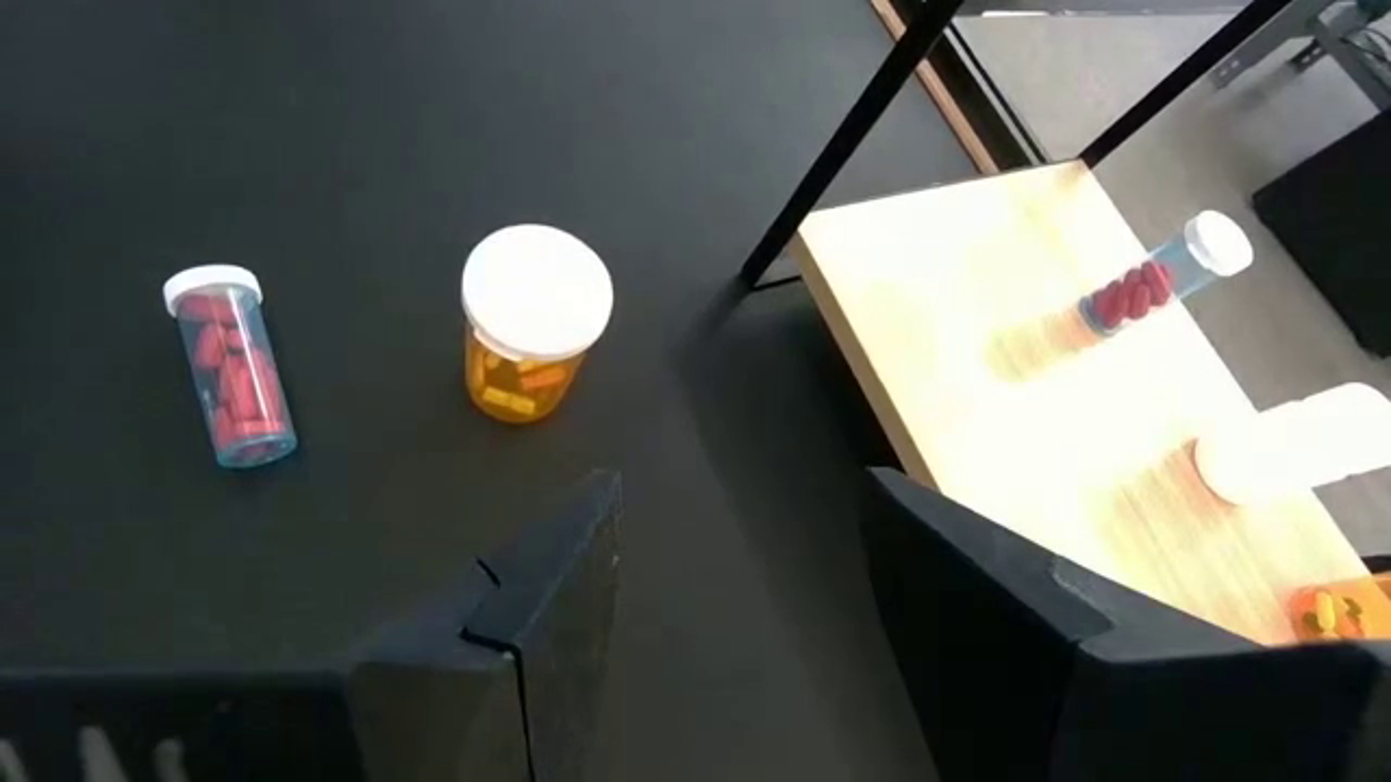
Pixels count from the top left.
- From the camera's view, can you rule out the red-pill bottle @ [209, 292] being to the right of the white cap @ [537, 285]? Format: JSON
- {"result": "yes"}
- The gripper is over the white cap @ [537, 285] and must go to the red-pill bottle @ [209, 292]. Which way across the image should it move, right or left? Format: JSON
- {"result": "left"}
